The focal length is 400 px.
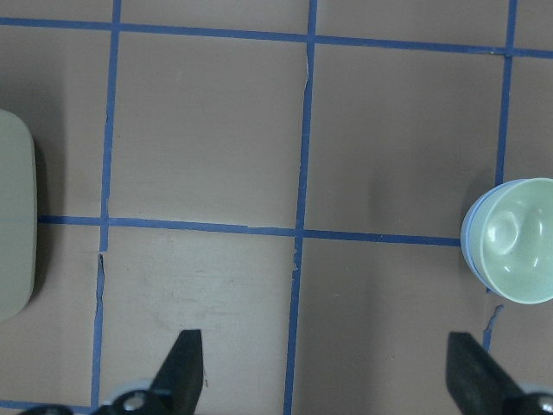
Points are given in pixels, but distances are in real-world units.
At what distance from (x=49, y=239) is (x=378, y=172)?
422 mm

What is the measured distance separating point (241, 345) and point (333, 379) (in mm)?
124

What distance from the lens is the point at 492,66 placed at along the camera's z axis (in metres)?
0.49

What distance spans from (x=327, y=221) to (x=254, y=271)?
11.1cm

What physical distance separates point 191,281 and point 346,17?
0.38 meters

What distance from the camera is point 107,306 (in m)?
0.51

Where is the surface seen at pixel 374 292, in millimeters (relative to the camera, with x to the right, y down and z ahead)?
(120, 105, 502)

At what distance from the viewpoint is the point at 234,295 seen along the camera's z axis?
50.4 centimetres

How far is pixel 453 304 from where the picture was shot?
502mm

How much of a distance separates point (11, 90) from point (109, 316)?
0.31 m

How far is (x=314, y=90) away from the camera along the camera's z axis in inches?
19.59

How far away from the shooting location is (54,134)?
50.3cm

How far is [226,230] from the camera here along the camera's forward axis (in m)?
0.50

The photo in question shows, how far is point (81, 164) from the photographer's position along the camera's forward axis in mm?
503

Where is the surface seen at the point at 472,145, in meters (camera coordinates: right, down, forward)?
(0.240, -0.079, 0.498)

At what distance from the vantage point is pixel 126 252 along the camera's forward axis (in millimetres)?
505

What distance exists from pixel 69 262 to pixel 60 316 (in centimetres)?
6.9

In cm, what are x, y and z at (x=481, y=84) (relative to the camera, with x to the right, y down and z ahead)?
(25.1, -15.5, 49.5)
